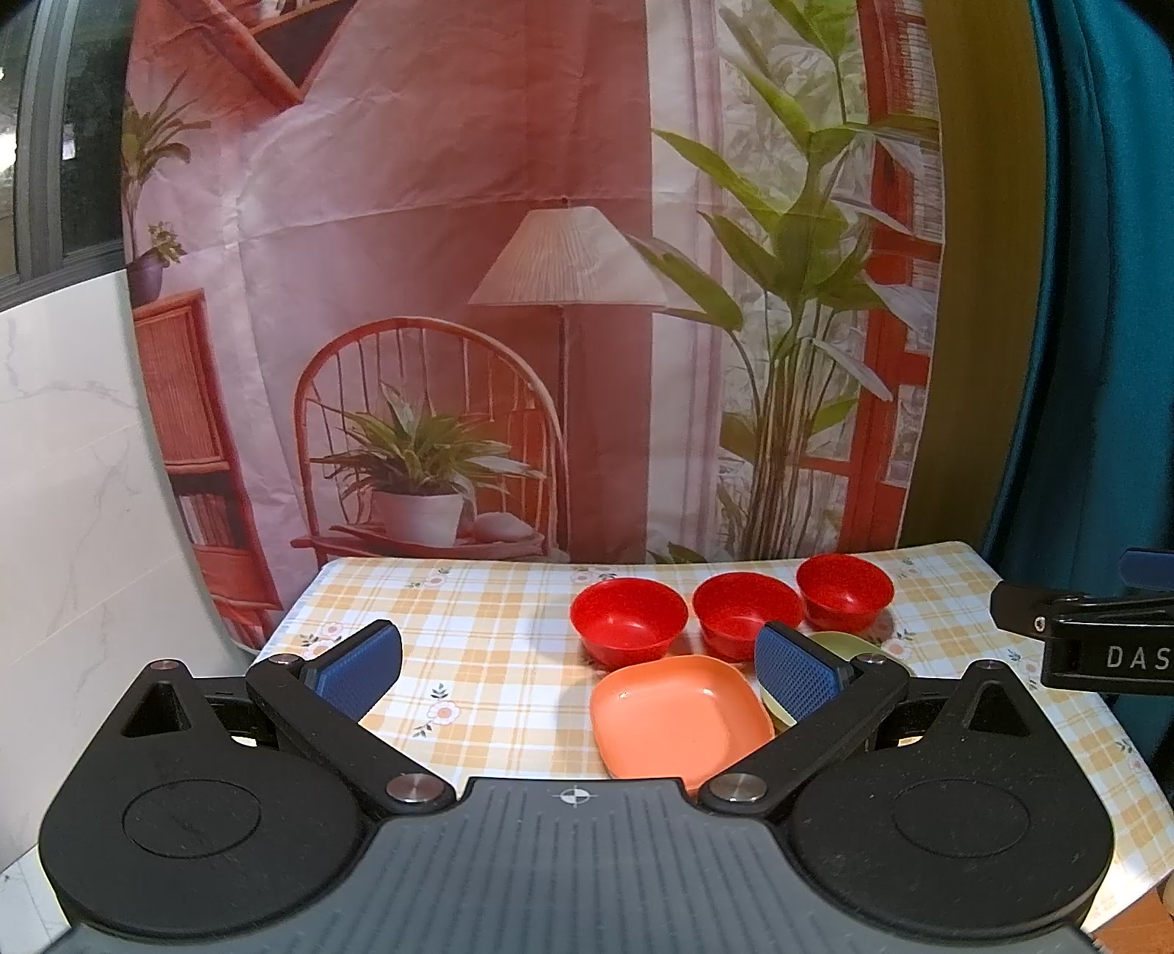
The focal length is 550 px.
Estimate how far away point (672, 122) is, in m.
0.50
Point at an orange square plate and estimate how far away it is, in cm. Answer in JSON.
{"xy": [679, 717], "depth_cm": 42.6}
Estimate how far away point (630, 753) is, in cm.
39.7
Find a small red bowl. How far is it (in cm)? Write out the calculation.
Pixel: (629, 621)
Edges: (577, 631), (687, 608)
Size in pixels = √((687 − 577)² + (631 − 608)²) = 112 px
Real size ≈ 10.7 cm
Depth = focal length × real size ÷ size in pixels = 550 × 10.7 ÷ 112 = 52.5 cm
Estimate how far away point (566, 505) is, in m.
0.71
